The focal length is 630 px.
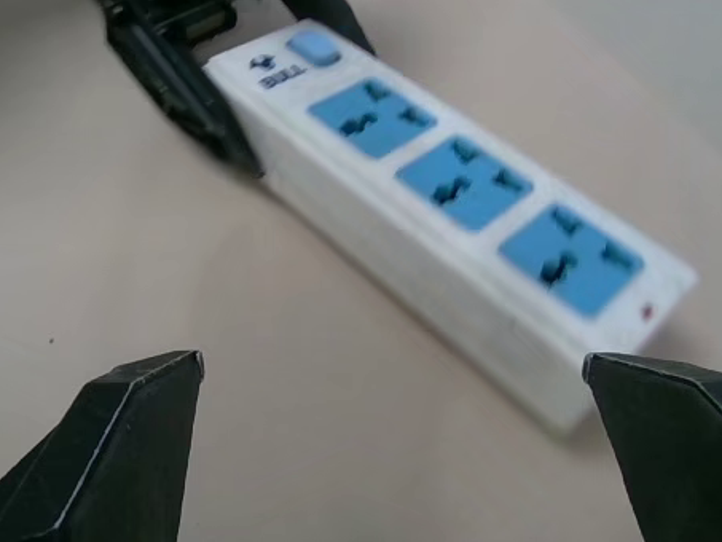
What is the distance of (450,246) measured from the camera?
0.200 metres

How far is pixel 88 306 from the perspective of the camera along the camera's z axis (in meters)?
0.208

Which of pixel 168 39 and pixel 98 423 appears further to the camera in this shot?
pixel 168 39

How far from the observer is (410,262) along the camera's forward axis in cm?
21.2

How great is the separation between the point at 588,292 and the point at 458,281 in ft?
0.129

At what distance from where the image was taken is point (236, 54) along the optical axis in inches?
9.75

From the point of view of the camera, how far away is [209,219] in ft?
0.775

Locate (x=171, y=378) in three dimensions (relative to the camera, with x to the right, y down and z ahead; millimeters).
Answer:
(-27, 15, 87)

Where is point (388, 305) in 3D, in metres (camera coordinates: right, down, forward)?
(0.010, 0.012, 0.227)

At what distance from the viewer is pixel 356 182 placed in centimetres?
21.5

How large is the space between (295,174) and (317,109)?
0.98 inches

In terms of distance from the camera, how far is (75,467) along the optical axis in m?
0.062

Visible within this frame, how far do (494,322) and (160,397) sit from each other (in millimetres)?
134

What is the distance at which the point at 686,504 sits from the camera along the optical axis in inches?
3.01

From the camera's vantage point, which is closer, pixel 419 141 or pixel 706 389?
pixel 706 389

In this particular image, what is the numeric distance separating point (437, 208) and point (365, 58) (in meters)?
0.084

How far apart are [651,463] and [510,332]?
0.360ft

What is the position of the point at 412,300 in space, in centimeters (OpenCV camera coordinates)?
(1.8, 1.1, 22.3)

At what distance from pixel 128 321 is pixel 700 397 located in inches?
7.00

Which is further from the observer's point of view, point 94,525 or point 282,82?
point 282,82

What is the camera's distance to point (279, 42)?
25.7cm
